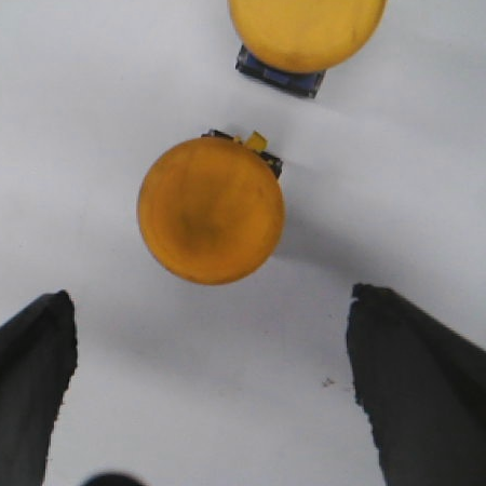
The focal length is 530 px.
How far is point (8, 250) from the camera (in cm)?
22.1
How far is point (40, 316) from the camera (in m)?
0.097
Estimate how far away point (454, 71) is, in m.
0.195
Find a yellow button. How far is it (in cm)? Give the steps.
Position in the image: (304, 18)
Edge pixels: (232, 19), (379, 19)
Apparent size = 379 - 232 = 147 px
Actual size: about 3.5 cm
Depth = focal length * actual size / apparent size = 530 * 3.5 / 147 = 12.6 cm
